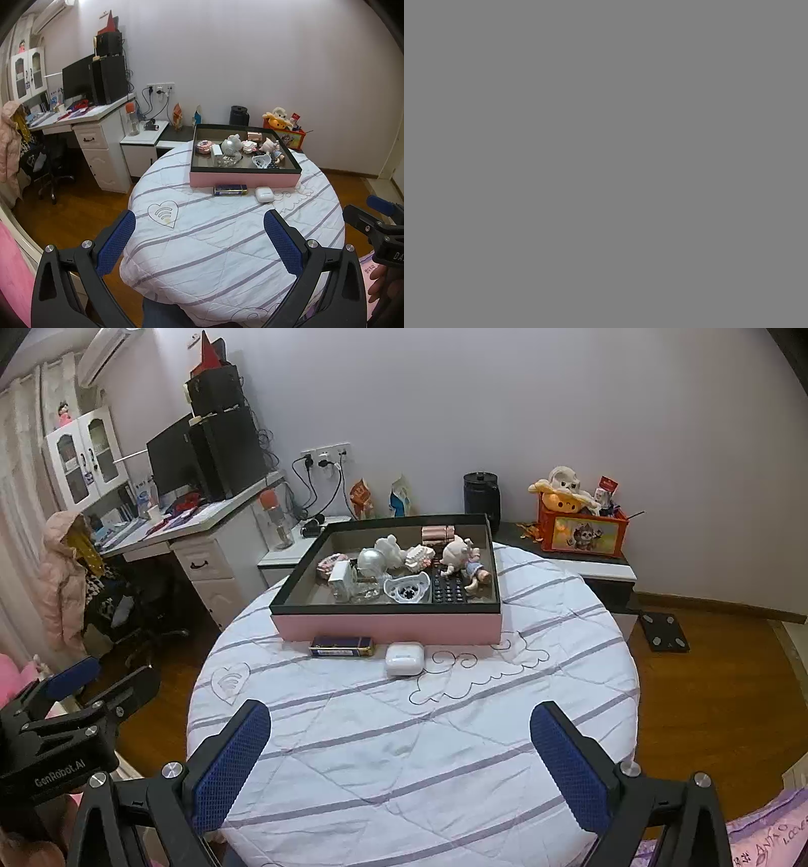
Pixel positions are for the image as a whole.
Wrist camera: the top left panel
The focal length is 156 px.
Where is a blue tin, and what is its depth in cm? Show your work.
Location: (230, 190)
Endpoints: (213, 190), (247, 189)
Span in the image = sqrt((247 - 213)^2 + (190 - 189)^2) = 34 px
True span: about 7.9 cm
Distance = focal length * true span / span in the image = 156 * 7.9 / 34 = 36.2 cm
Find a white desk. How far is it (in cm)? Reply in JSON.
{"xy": [96, 118], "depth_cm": 80.0}
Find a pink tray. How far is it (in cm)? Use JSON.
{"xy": [242, 180], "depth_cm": 34.9}
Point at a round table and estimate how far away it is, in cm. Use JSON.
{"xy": [214, 252], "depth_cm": 24.0}
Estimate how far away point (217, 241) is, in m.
0.258
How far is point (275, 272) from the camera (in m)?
0.199
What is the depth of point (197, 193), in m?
0.349
